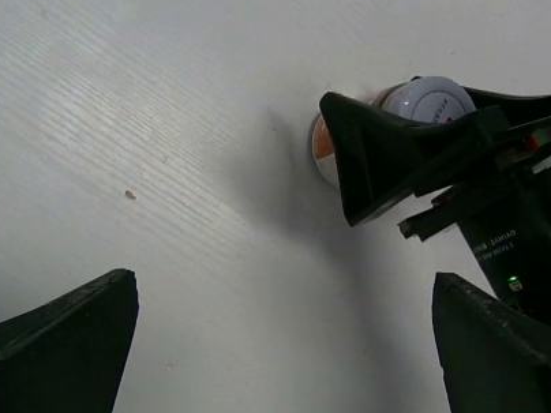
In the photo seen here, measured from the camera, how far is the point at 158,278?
0.318 m

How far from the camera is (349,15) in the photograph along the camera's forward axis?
1.231ft

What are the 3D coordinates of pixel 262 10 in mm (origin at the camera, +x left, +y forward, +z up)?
(8, 346, 125)

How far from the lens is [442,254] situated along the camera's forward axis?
0.413 m

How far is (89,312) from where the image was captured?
0.386 ft

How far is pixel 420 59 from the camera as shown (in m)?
0.403

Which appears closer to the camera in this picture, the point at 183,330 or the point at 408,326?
the point at 183,330

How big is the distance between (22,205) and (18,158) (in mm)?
24

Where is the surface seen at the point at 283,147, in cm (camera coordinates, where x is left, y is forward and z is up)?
(-0.5, 35.3, 3.8)

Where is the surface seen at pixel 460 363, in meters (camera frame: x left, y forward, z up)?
(-0.043, 0.121, -0.036)

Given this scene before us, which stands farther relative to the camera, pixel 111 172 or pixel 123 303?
pixel 111 172

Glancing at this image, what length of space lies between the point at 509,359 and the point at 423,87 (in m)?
0.219

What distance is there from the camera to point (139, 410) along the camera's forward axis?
12.29 inches

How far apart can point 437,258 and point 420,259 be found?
1.6 cm

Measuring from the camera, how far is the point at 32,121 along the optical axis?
28.9 centimetres

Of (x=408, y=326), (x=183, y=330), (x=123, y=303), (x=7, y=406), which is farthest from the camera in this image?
(x=408, y=326)

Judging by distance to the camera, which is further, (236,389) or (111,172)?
(236,389)

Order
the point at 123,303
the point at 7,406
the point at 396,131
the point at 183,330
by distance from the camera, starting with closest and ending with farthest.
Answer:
the point at 7,406, the point at 123,303, the point at 396,131, the point at 183,330

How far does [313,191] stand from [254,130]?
0.189 feet

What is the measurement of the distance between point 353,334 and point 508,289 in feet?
0.479

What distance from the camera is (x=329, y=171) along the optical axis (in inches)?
13.38

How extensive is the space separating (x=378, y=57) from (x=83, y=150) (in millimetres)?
213

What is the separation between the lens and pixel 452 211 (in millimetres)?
257
